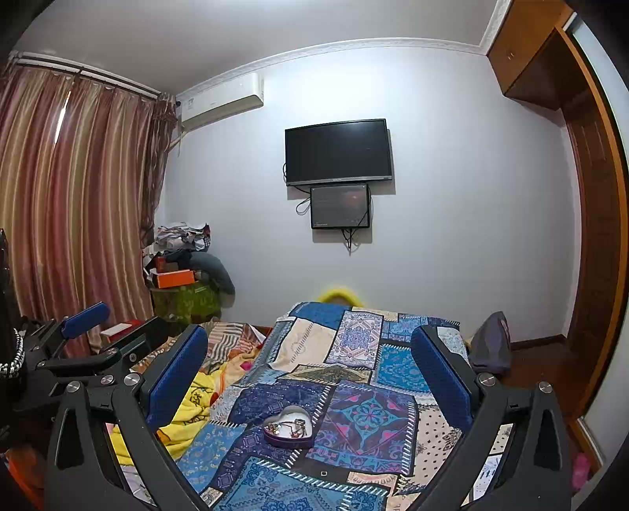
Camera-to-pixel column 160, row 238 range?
It's 171 cm away.

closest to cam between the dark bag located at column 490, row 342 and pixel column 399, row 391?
I'd say pixel column 399, row 391.

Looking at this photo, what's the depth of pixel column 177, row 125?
About 196 cm.

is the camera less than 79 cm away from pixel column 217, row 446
Yes.

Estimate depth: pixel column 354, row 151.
That's 148 cm.

